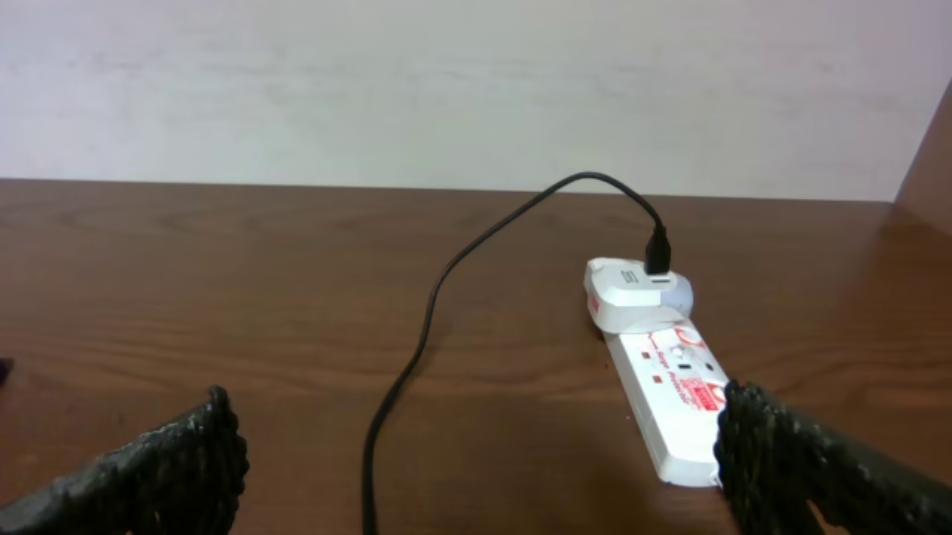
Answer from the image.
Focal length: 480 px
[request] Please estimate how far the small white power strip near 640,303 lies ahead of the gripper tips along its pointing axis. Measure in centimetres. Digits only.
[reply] 21.7
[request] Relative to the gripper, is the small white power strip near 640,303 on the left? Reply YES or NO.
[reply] NO
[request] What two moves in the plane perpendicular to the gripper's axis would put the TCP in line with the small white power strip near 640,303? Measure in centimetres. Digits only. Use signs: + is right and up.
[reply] (11.3, -8.9)
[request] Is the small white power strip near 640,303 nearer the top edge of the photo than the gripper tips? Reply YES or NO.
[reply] YES
